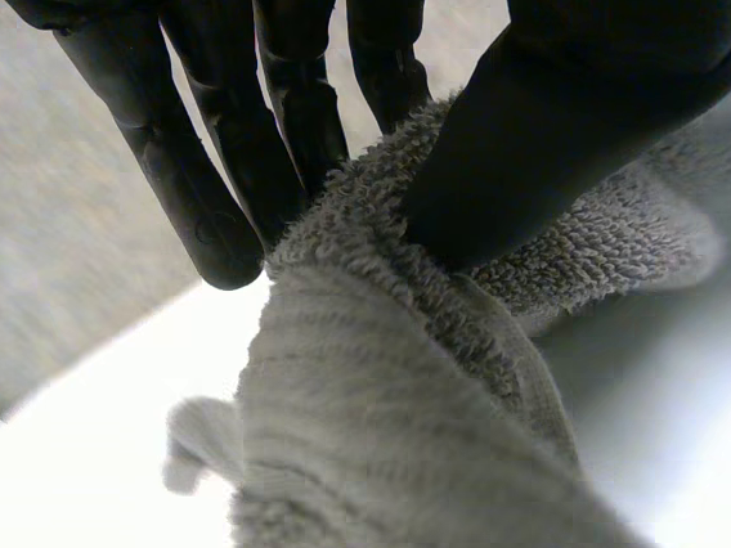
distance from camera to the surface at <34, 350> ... 67.4 cm.
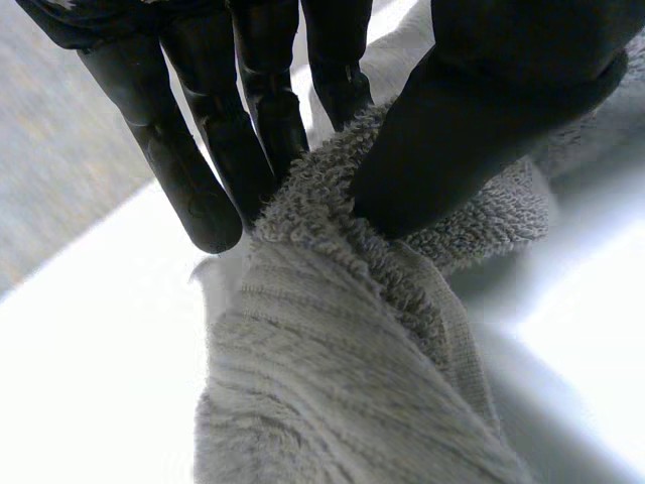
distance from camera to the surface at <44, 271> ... 55.3 cm.
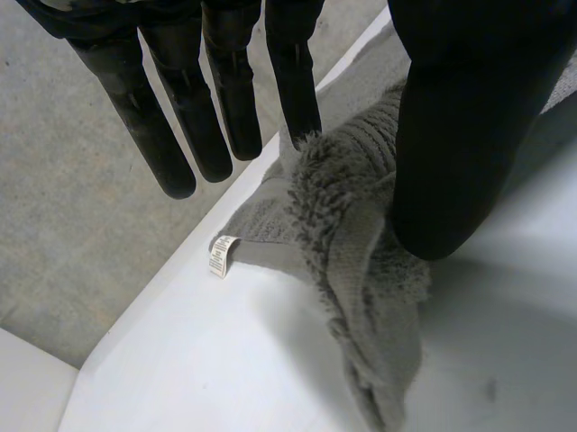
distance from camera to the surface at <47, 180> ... 55.7 cm.
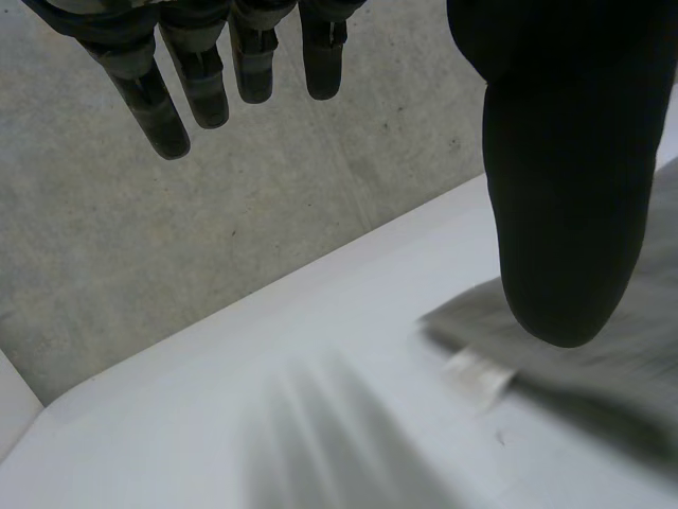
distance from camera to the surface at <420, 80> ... 71.6 cm.
